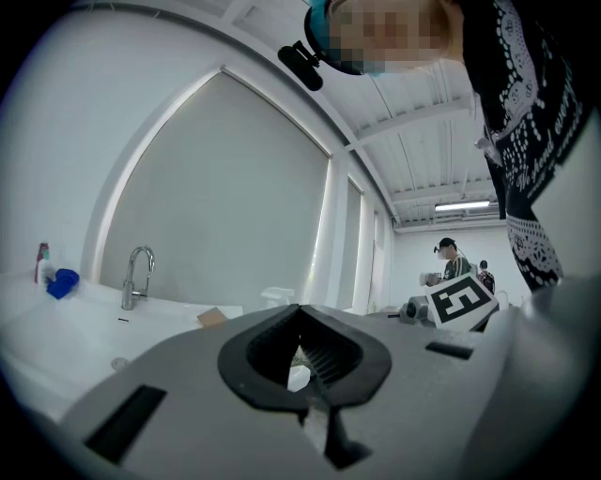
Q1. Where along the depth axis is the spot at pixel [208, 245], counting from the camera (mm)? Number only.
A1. 746

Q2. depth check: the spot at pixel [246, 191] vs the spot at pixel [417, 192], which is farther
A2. spot at pixel [417, 192]

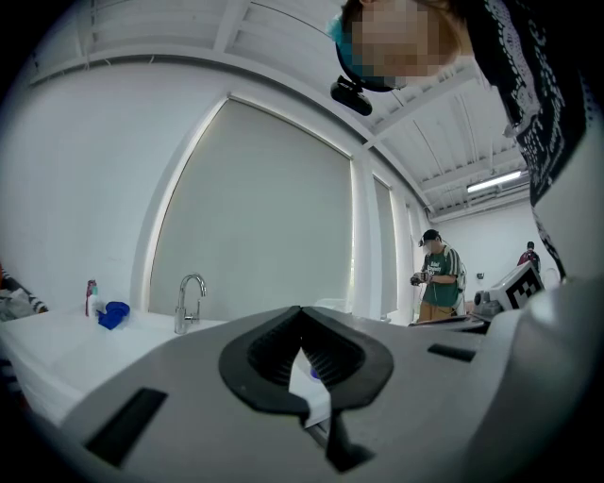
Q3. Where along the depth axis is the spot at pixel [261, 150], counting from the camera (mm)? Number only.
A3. 1010

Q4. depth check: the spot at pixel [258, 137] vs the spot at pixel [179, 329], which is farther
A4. spot at pixel [258, 137]

